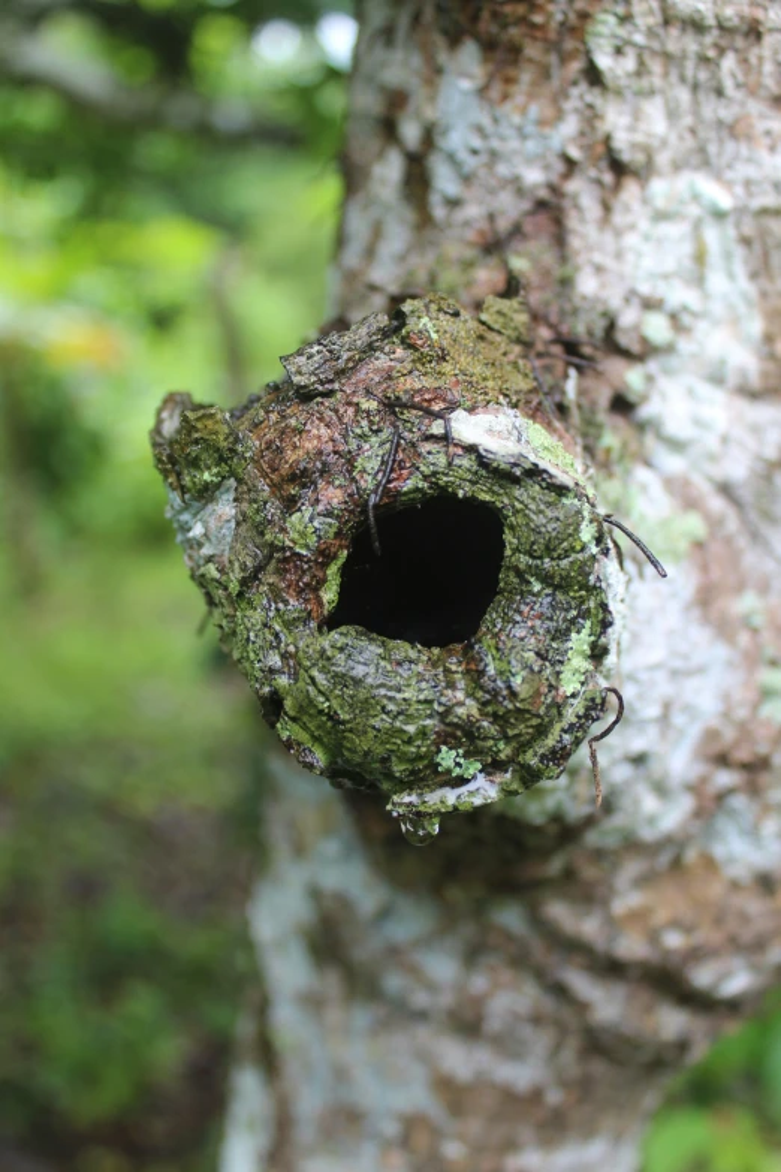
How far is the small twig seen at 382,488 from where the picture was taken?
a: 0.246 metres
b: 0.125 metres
a
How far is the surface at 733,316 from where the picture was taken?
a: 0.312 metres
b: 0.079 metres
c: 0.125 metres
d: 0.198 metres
a
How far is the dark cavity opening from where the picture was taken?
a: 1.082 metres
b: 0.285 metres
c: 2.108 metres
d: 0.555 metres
b
